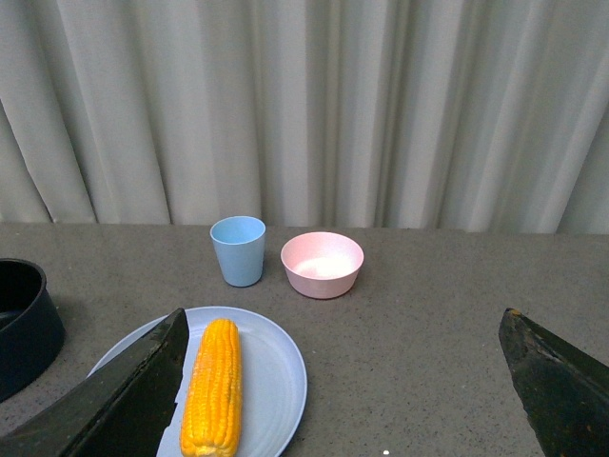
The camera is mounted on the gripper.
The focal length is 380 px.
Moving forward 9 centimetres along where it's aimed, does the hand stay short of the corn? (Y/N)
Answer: Y
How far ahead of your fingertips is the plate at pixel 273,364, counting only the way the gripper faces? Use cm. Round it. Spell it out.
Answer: twenty-two centimetres
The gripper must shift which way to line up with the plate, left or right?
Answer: left
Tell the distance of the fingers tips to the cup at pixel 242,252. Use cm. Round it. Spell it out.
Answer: forty-two centimetres
